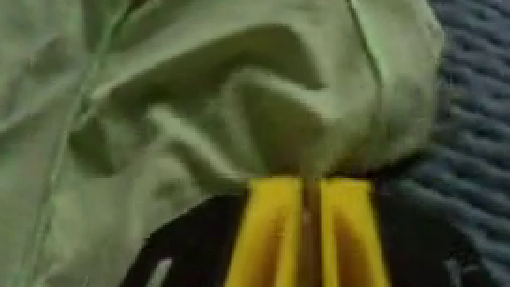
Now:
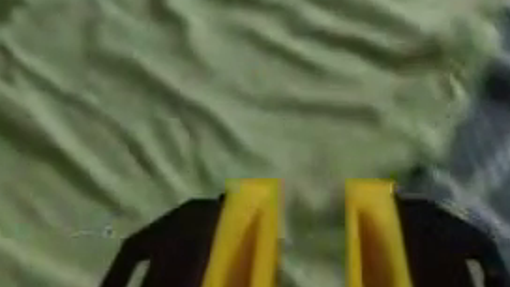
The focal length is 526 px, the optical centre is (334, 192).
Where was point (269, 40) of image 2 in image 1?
out of view
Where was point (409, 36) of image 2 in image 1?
out of view
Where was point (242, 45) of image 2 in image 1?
out of view
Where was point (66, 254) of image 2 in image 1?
out of view
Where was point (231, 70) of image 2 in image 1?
out of view
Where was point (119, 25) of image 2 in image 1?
out of view
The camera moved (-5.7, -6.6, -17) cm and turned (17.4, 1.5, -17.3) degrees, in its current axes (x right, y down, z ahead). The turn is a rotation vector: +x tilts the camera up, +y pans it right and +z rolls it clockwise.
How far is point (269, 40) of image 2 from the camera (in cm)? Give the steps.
Same point in image 1: out of view, so can't triangulate
Depth ≈ 60.1 cm
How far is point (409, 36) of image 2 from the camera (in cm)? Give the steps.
Same point in image 1: out of view, so can't triangulate
Depth ≈ 61.9 cm
